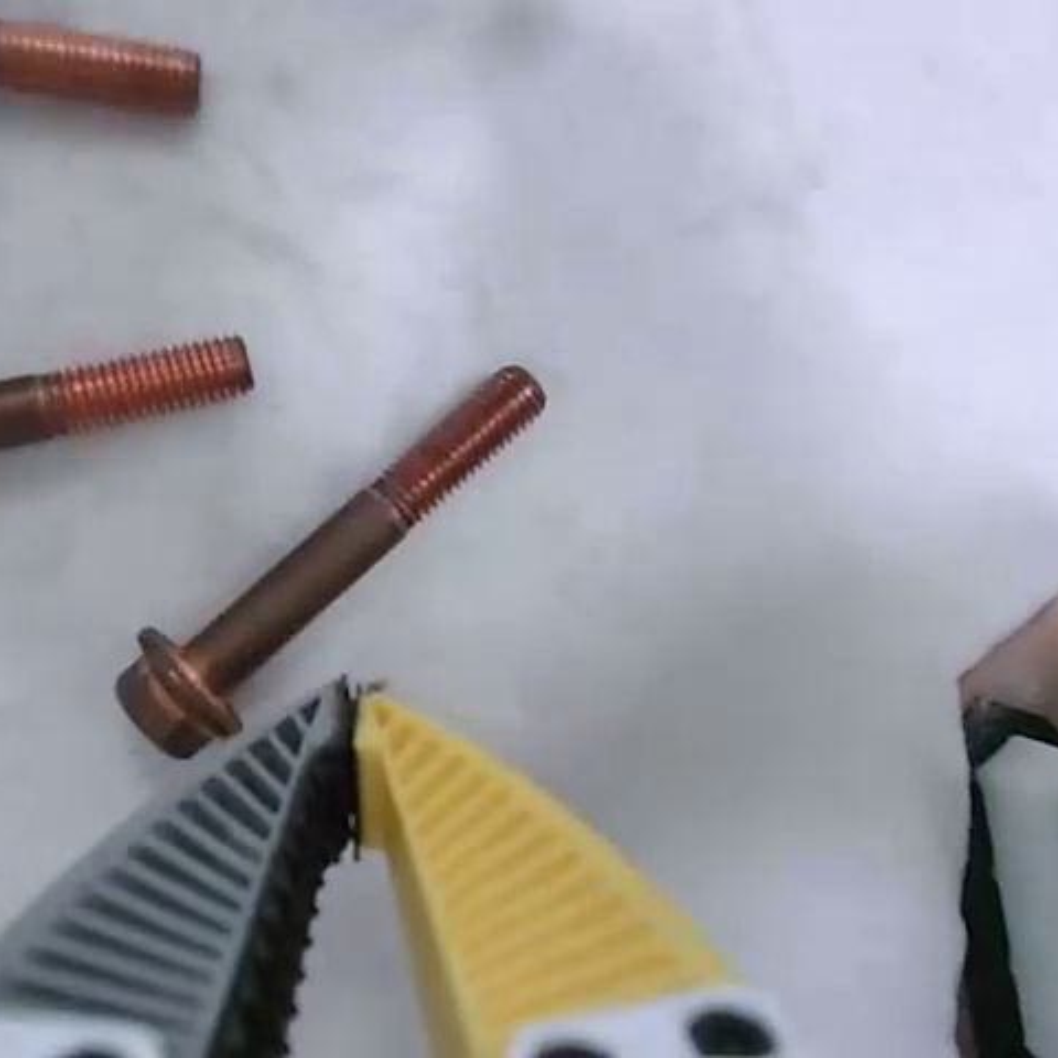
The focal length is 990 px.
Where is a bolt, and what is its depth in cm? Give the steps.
Pixel: (333, 563)
Edge pixels: (141, 729), (501, 369)
Size in the image = sqrt((501 - 141)^2 + (729 - 369)^2) = 509 px
True size: about 7.6 cm
Distance from the camera = focal length * true size / size in the image = 990 * 7.6 / 509 = 14.8 cm
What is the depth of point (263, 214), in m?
0.15
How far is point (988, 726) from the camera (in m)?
0.16
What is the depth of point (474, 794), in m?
0.10
